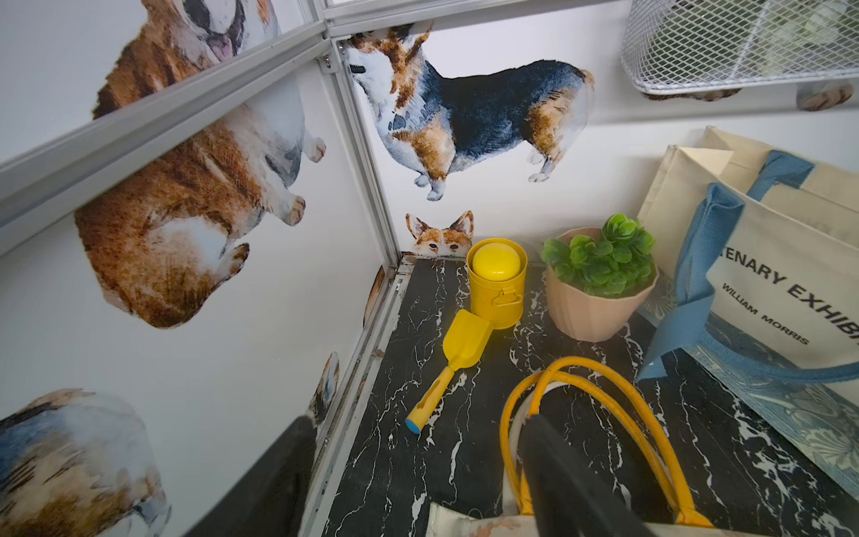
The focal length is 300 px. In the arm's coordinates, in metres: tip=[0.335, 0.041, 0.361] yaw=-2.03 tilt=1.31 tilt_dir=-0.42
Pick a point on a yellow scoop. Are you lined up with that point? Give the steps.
Yellow scoop: at (466, 338)
Going straight down, the gripper lands: below the picture
Error right in the picture ≈ 0.028 m
Error up in the picture ≈ 0.246 m
Picture right, in the arm's axes = (cos(yaw), sin(yaw)) = (cos(-2.03), sin(-2.03)) = (-0.443, -0.896)
Picture up, in the arm's axes = (-sin(yaw), cos(yaw)) = (0.896, -0.443)
Move = error right · picture right + error up · picture up = 0.028 · (-0.443, -0.896) + 0.246 · (0.896, -0.443) = (0.208, -0.134) m
New position = tip + move = (0.335, 0.041) + (0.208, -0.134) = (0.543, -0.093) m
Length of the move = √(0.208² + (-0.134)²) = 0.247 m
Lined up (within 0.02 m)? 0.247 ≥ 0.02, so no
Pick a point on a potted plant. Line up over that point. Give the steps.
Potted plant: at (601, 271)
Going straight down, the gripper lands: below the picture
Error right in the picture ≈ 0.202 m
Error up in the picture ≈ 0.235 m
Picture right, in the arm's axes = (cos(yaw), sin(yaw)) = (cos(-2.03), sin(-2.03)) = (-0.443, -0.896)
Picture up, in the arm's axes = (-sin(yaw), cos(yaw)) = (0.896, -0.443)
Move = error right · picture right + error up · picture up = 0.202 · (-0.443, -0.896) + 0.235 · (0.896, -0.443) = (0.121, -0.285) m
New position = tip + move = (0.335, 0.041) + (0.121, -0.285) = (0.456, -0.244) m
Length of the move = √(0.121² + (-0.285)²) = 0.310 m
Lined up to begin with (within 0.02 m)? 0.310 ≥ 0.02, so no
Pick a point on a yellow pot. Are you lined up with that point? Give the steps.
Yellow pot: at (496, 297)
Going straight down, the gripper lands: below the picture
Error right in the picture ≈ 0.079 m
Error up in the picture ≈ 0.265 m
Picture right, in the arm's axes = (cos(yaw), sin(yaw)) = (cos(-2.03), sin(-2.03)) = (-0.443, -0.896)
Picture up, in the arm's axes = (-sin(yaw), cos(yaw)) = (0.896, -0.443)
Move = error right · picture right + error up · picture up = 0.079 · (-0.443, -0.896) + 0.265 · (0.896, -0.443) = (0.202, -0.188) m
New position = tip + move = (0.335, 0.041) + (0.202, -0.188) = (0.537, -0.147) m
Length of the move = √(0.202² + (-0.188)²) = 0.276 m
Lined up (within 0.02 m)? 0.276 ≥ 0.02, so no
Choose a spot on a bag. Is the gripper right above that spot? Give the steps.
Bag: at (759, 249)
Going straight down, the gripper lands: below the picture
Error right in the picture ≈ 0.324 m
Error up in the picture ≈ 0.194 m
Picture right, in the arm's axes = (cos(yaw), sin(yaw)) = (cos(-2.03), sin(-2.03)) = (-0.443, -0.896)
Picture up, in the arm's axes = (-sin(yaw), cos(yaw)) = (0.896, -0.443)
Move = error right · picture right + error up · picture up = 0.324 · (-0.443, -0.896) + 0.194 · (0.896, -0.443) = (0.030, -0.376) m
New position = tip + move = (0.335, 0.041) + (0.030, -0.376) = (0.365, -0.335) m
Length of the move = √(0.030² + (-0.376)²) = 0.377 m
Lined up (within 0.02 m)? 0.377 ≥ 0.02, so no
